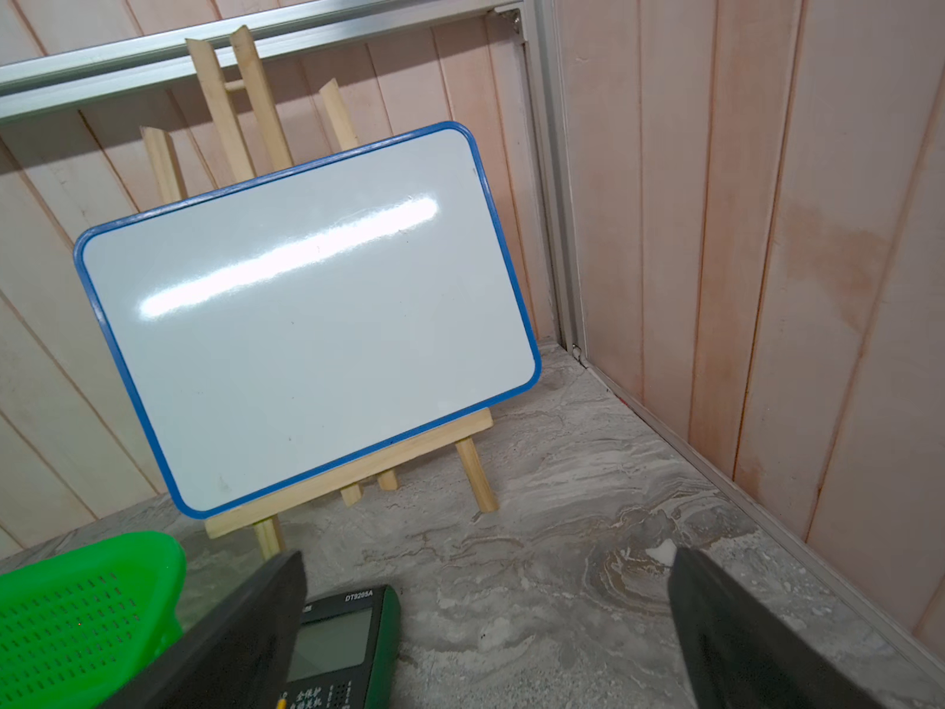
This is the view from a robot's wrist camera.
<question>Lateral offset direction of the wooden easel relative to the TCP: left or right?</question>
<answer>The wooden easel lies to the gripper's left.</answer>
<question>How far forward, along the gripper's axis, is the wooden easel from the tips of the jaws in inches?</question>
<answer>The gripper's remaining advance to be level with the wooden easel is 6.9 inches.</answer>
